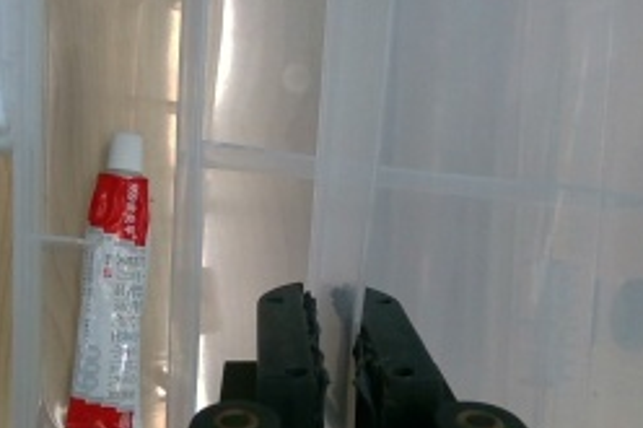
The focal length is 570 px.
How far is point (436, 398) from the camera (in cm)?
7.6
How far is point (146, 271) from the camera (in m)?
0.247
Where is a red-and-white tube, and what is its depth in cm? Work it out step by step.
Position in the image: (107, 302)
Edges: (81, 282), (145, 289)
Size in the image = sqrt((145 - 81)^2 + (289 - 282)^2) = 64 px
Actual size: about 2.7 cm
Depth = focal length * actual size / size in the image = 570 * 2.7 / 64 = 24.0 cm
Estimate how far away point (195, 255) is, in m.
0.267
